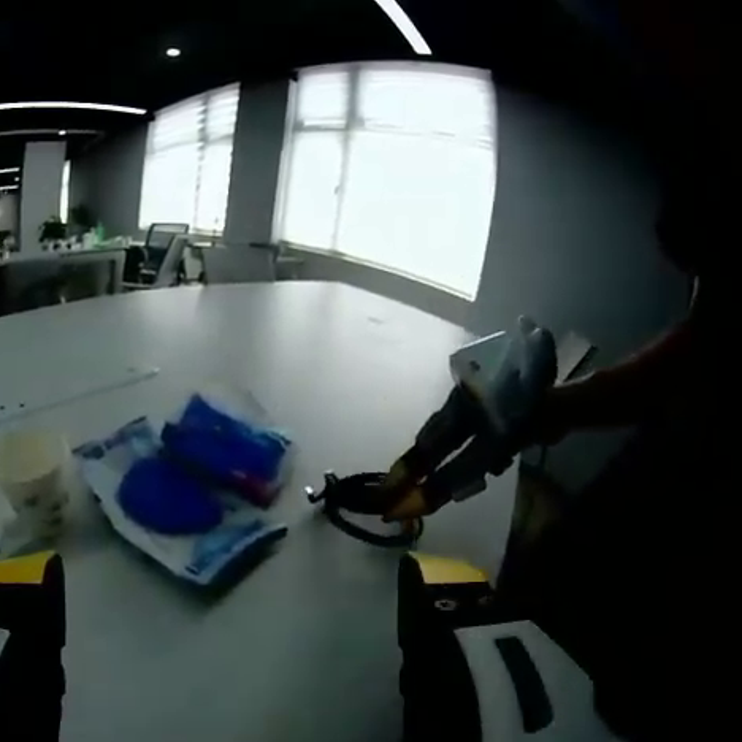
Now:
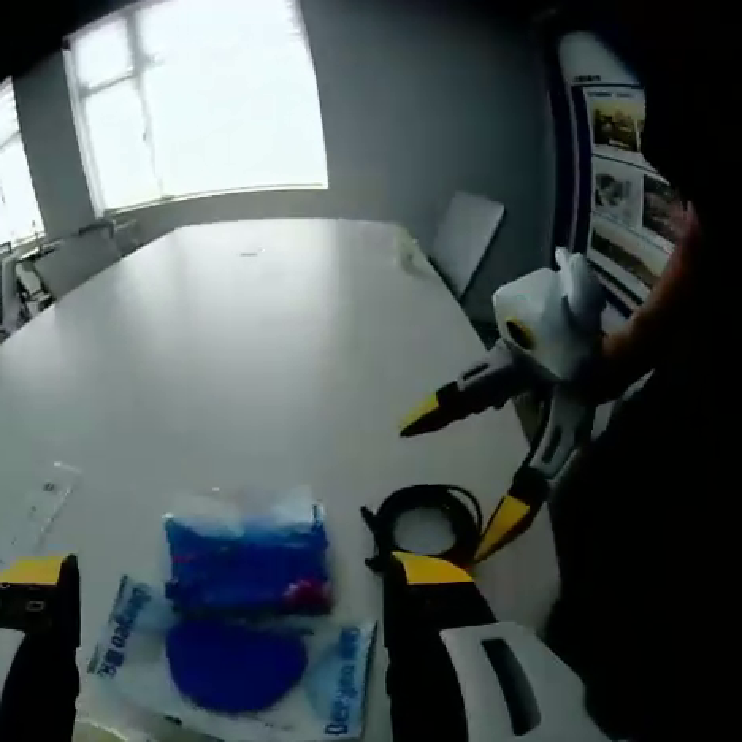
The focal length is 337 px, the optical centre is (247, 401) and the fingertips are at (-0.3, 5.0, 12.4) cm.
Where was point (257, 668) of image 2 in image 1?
[180, 506]
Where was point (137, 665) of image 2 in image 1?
[107, 464]
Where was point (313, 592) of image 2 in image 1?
[254, 483]
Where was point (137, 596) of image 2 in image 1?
[141, 431]
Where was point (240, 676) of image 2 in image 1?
[165, 504]
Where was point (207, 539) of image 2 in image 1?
[211, 411]
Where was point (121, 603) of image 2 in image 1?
[130, 426]
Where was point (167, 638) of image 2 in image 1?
[138, 462]
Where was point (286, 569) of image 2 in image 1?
[246, 459]
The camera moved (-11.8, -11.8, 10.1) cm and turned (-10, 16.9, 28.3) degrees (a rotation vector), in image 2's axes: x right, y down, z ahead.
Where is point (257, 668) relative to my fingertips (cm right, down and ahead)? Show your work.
In image 1: (180, 506)
Lens distortion: too large to triangulate
Estimated depth ≈ 20.5 cm
Right of the camera ≈ 0.8 cm
Down from the camera ≈ 21.1 cm
From the fingertips = (right, down, depth) - fingertips = (0.8, 21.1, 20.5) - (-0.3, 5.0, 12.4) = (1.1, 16.1, 8.1) cm
If I closed now, would that point be between the fingertips? no
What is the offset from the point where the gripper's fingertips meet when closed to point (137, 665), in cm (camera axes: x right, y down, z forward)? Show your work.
In image 1: (107, 464)
Lens distortion: too large to triangulate
Estimated depth ≈ 21.1 cm
Right of the camera ≈ -9.4 cm
Down from the camera ≈ 22.6 cm
From the fingertips = (right, down, depth) - fingertips = (-9.4, 22.6, 21.1) - (-0.3, 5.0, 12.4) = (-9.1, 17.6, 8.7) cm
If I closed now, would that point be between the fingertips? no
